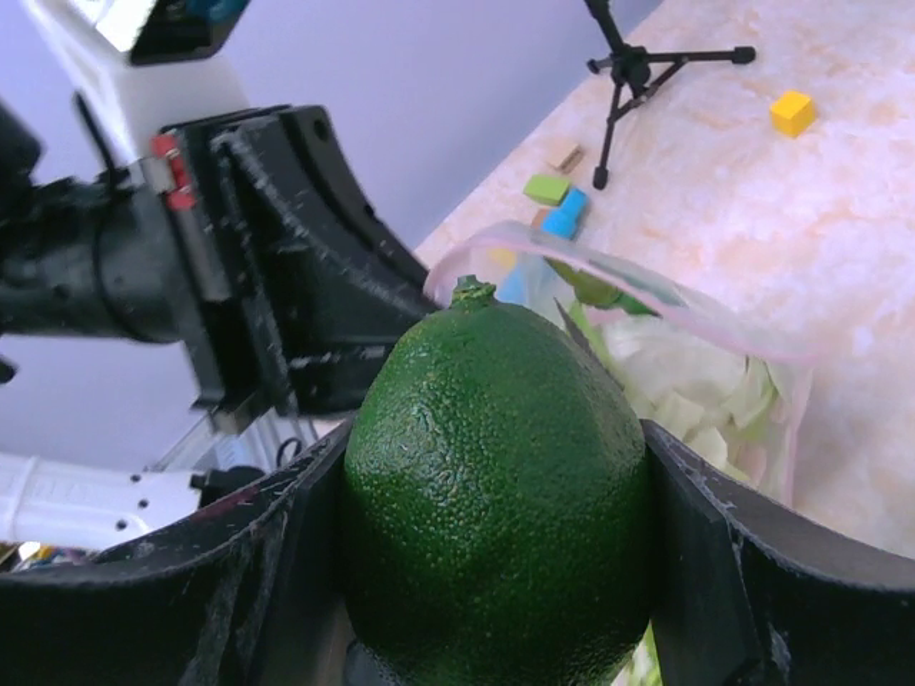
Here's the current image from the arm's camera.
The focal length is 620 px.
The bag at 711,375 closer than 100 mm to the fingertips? No
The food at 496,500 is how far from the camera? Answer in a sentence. The food at 496,500 sits about 95 mm away.
